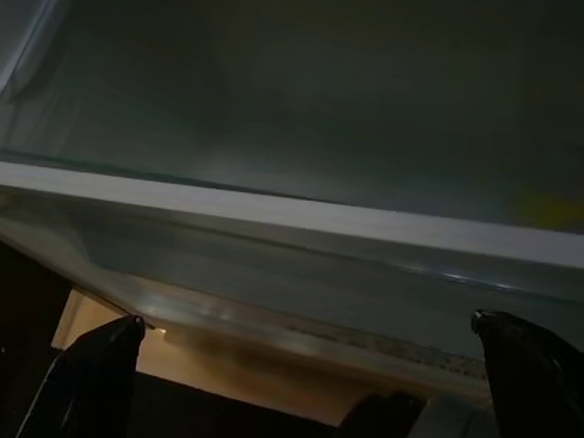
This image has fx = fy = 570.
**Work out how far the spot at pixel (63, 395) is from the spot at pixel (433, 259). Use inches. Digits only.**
6.3

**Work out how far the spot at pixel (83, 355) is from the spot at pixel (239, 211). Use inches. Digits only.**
5.8

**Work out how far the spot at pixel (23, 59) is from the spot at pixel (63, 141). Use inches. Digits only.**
2.2

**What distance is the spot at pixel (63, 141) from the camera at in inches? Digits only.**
14.5

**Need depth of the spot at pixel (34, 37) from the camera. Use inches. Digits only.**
13.4

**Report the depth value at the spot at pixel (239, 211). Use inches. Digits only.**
9.1

